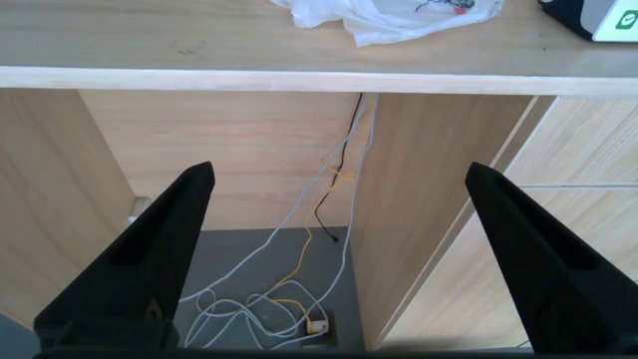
Say whether the white plastic shopping bag near (399, 15) sits closer to the lens than the surface at (344, 245) does. yep
Compute the depth of the surface at (620, 182) in camera coordinates. The surface at (620, 182) sits about 47 cm away.
Please identify which of the surface at (103, 211) and the surface at (81, 51) is nearest the camera. The surface at (81, 51) is closer.
Which has the larger depth value, the surface at (16, 241) or the surface at (390, 56)? The surface at (16, 241) sits farther back.
How far is the surface at (103, 211) to the white plastic shopping bag near (399, 15)? I get 90 cm.
How far is the surface at (466, 332) from me, looking through this camera? Looks like 79 cm.
